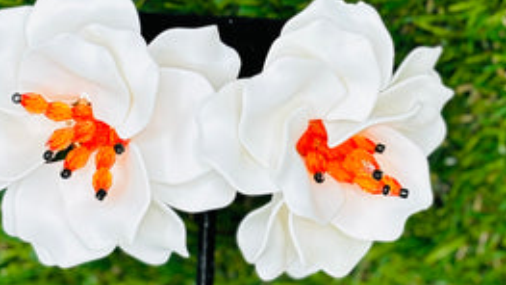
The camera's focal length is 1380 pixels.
Actual length of the flower center at x=77, y=137, please. Use centimeters.
2.8cm
How long is the white fabric petal at x=77, y=210?
1) 3.4cm
2) 7.3cm
3) 15.7cm
1)
Report the point-to-point distance between the white flower earring at x=91, y=124 and the white fabric petal at x=77, y=210.
1) 9.0cm
2) 2.0cm
3) 4.3cm
4) 0.9cm
2)
